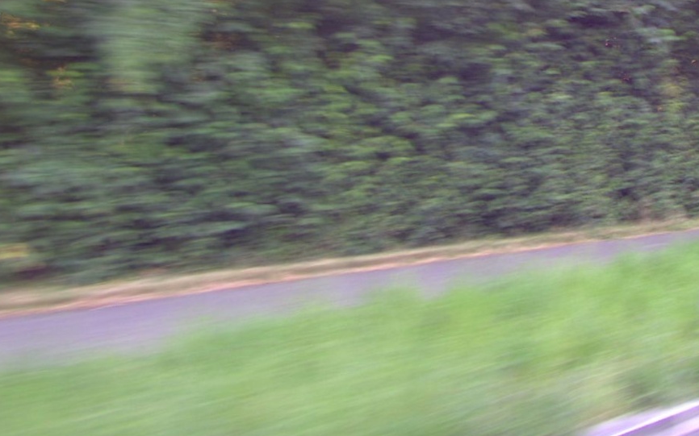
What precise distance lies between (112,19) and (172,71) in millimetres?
1293

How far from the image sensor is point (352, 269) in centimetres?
879

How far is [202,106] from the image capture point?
8.14 metres

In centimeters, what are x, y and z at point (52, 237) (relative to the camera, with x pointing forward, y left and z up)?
(784, 270, -16)

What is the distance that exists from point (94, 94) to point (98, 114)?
0.81 feet

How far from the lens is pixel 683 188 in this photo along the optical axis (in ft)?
41.8

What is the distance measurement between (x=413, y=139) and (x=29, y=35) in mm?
4275

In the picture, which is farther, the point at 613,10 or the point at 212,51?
the point at 613,10

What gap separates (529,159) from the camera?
1056cm

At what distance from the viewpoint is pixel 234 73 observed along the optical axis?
8045 millimetres

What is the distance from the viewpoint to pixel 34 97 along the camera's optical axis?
8034 millimetres

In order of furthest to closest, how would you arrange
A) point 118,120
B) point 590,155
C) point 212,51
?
point 590,155 > point 212,51 > point 118,120

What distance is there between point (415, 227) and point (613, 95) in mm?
3831

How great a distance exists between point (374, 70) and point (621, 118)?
14.7ft

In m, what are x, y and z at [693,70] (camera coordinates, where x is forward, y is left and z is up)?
(12.99, -5.89, 2.41)

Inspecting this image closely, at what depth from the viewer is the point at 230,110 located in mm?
8336

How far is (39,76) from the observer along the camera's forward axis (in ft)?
25.6

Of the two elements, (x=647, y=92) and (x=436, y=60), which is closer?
(x=436, y=60)

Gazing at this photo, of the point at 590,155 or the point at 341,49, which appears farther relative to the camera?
the point at 590,155

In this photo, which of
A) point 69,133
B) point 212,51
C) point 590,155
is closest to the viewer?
point 69,133

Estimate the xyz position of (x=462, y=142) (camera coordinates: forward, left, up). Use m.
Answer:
(10.43, -1.50, 0.96)

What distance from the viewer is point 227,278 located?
27.1 feet

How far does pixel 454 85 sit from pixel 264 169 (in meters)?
2.76
